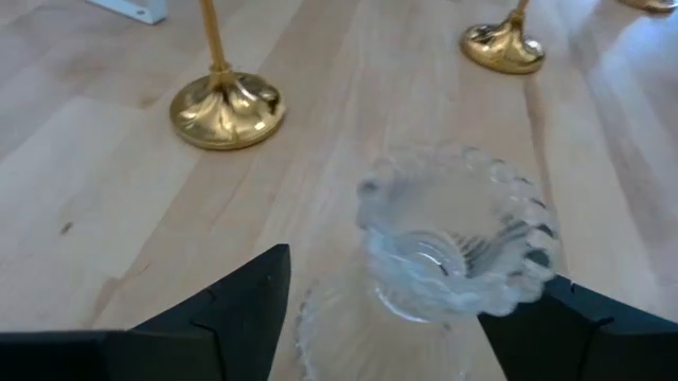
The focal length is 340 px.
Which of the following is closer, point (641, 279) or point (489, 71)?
point (641, 279)

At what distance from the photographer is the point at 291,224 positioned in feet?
0.543

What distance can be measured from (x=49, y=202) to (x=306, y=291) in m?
0.132

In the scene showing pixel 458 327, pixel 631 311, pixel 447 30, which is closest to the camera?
pixel 631 311

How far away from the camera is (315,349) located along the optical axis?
0.436ft

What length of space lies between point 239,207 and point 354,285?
6.8cm

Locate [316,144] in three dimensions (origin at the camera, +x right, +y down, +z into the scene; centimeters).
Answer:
(-1.5, -2.9, 19.9)

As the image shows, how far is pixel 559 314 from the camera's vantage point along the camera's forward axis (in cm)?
6.5

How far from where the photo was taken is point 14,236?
15.1 cm

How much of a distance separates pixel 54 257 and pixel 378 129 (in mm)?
174

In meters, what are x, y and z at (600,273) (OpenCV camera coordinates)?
(0.123, 0.038, 0.162)

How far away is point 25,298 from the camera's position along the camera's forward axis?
0.136m

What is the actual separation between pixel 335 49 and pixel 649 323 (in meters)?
0.249

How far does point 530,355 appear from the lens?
7.4 centimetres

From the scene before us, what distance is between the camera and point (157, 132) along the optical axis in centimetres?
19.5

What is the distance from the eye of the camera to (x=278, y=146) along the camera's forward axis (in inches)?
7.70

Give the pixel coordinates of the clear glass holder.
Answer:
(456, 238)

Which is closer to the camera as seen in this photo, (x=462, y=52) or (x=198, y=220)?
(x=198, y=220)
